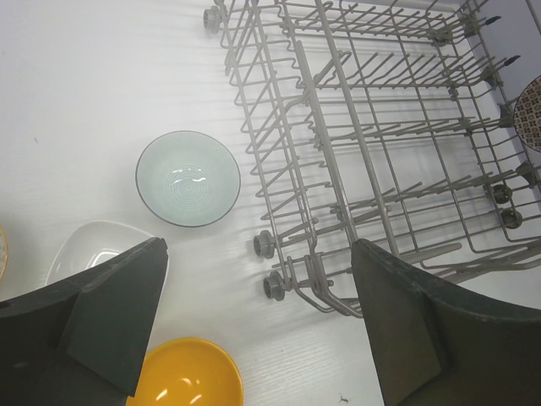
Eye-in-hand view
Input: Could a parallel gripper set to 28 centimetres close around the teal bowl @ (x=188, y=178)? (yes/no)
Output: yes
